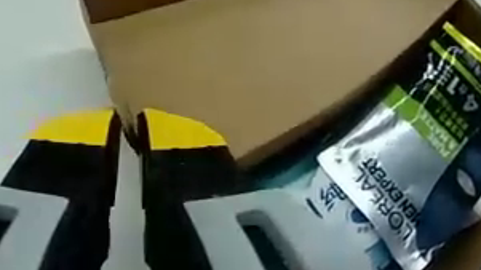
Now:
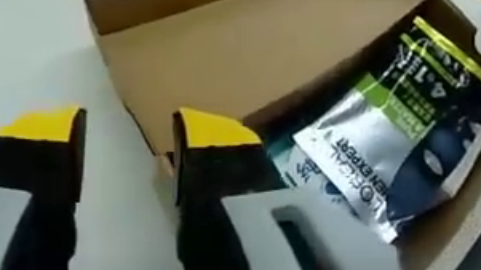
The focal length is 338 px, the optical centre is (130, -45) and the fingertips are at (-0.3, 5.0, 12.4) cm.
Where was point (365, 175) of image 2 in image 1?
[395, 200]
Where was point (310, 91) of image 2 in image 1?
[338, 107]
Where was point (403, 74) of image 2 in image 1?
[434, 85]
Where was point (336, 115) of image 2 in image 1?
[363, 133]
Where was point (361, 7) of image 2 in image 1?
[382, 4]
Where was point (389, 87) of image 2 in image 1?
[419, 99]
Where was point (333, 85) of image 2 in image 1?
[361, 99]
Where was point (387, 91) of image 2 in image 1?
[418, 105]
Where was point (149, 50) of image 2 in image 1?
[149, 41]
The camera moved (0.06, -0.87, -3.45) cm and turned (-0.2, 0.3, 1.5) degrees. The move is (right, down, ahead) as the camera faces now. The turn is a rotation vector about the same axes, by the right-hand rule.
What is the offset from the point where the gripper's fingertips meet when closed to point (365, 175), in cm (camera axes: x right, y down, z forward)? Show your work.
In image 1: (395, 200)
Lens distortion: too large to triangulate
Depth by eye ≈ 14.7 cm
Right of the camera ≈ 15.6 cm
Down from the camera ≈ 14.7 cm
Offset = (right, down, depth) - fingertips = (15.6, 14.7, 14.7) - (-0.3, 5.0, 12.4) = (15.9, 9.7, 2.3) cm
Is that point where the fingertips would close? no
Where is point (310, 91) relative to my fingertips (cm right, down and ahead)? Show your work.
In image 1: (338, 107)
Lens distortion: too large to triangulate
Depth by eye ≈ 18.5 cm
Right of the camera ≈ 11.8 cm
Down from the camera ≈ 8.9 cm
Offset = (right, down, depth) - fingertips = (11.8, 8.9, 18.5) - (-0.3, 5.0, 12.4) = (12.1, 3.9, 6.1) cm
Is that point where the fingertips would close? no
